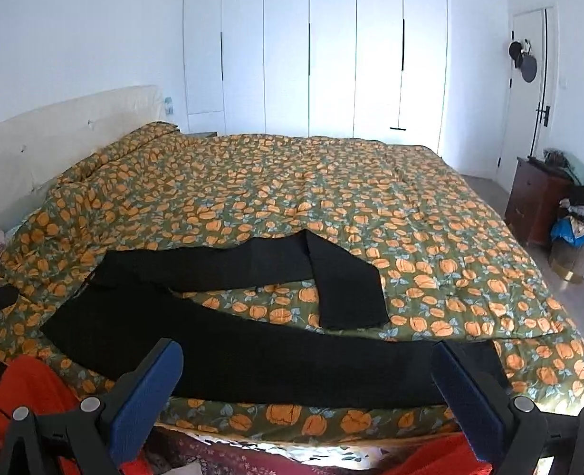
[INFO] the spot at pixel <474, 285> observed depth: 582 millimeters
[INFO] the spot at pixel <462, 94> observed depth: 2372 millimeters
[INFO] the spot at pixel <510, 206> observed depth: 1751 millimeters
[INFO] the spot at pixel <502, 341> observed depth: 432 millimeters
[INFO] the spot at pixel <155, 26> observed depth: 1732 millimeters
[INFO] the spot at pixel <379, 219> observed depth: 864 millimeters
